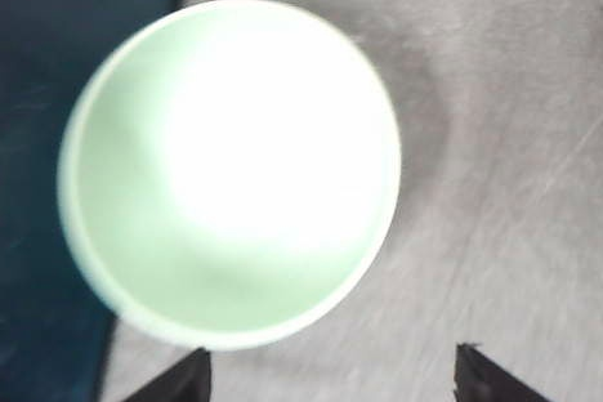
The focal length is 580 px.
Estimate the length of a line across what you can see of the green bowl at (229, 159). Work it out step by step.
Real span ~ 13.9 cm
Edge pixels: (229, 0), (229, 348)
Span in pixels = 348 - 0 = 348 px
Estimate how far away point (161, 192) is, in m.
0.284
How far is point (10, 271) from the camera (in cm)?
29.5
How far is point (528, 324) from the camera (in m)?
0.263
